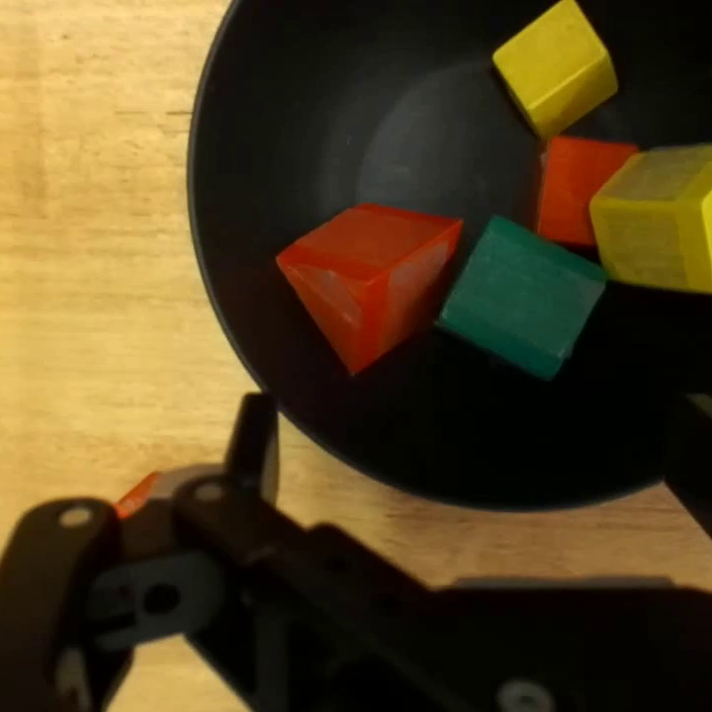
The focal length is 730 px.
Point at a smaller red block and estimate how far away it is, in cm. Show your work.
Pixel: (581, 189)
Opposite edges: (556, 240), (596, 140)
Size in pixels = sqrt((596 - 556)**2 + (240 - 140)**2) = 108 px
Actual size ~ 3.3 cm
Distance = focal length * actual size / size in pixels = 730 * 3.3 / 108 = 22.3 cm
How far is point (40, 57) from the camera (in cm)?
25.3
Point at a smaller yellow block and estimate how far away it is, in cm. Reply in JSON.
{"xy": [554, 67], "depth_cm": 21.7}
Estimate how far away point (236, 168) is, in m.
0.206
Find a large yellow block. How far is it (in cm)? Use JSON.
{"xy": [693, 220], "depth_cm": 18.3}
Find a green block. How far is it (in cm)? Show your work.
Pixel: (524, 298)
Opposite edges: (463, 269), (582, 329)
Size in pixels = sqrt((582 - 463)**2 + (329 - 269)**2) = 133 px
Actual size ~ 4.0 cm
Distance = focal length * actual size / size in pixels = 730 * 4.0 / 133 = 22.0 cm
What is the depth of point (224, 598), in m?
0.115
